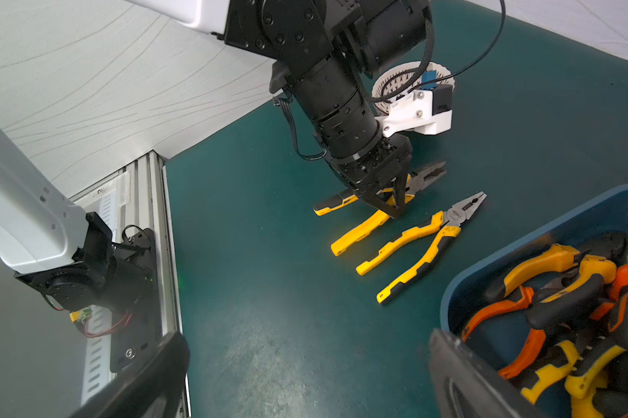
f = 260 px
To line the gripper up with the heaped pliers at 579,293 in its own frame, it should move 8.8 inches to the right and 2.7 inches down.
